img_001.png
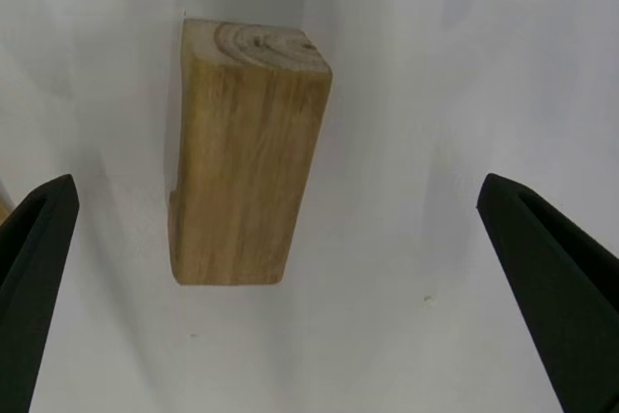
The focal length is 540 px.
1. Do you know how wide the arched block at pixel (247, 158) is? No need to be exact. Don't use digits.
three centimetres
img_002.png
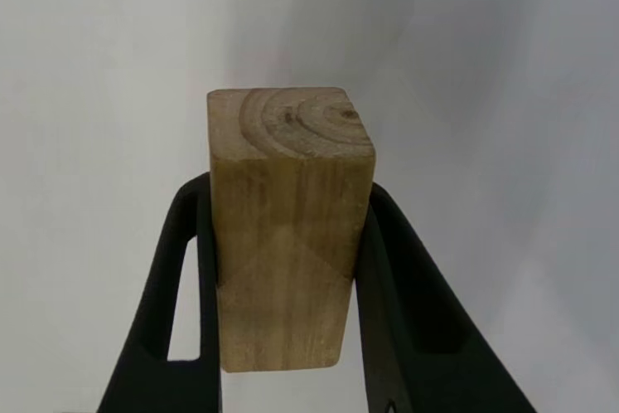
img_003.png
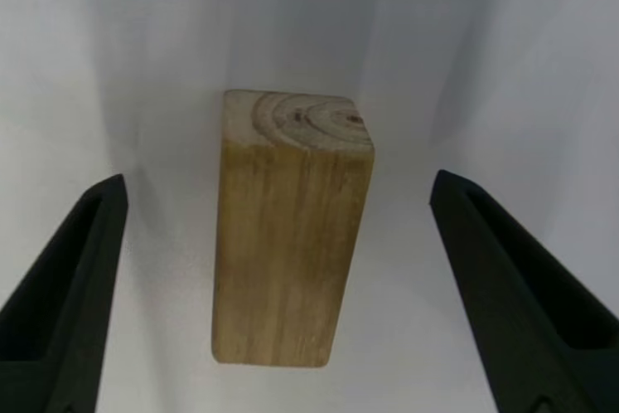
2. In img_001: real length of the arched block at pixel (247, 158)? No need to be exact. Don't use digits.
seven centimetres
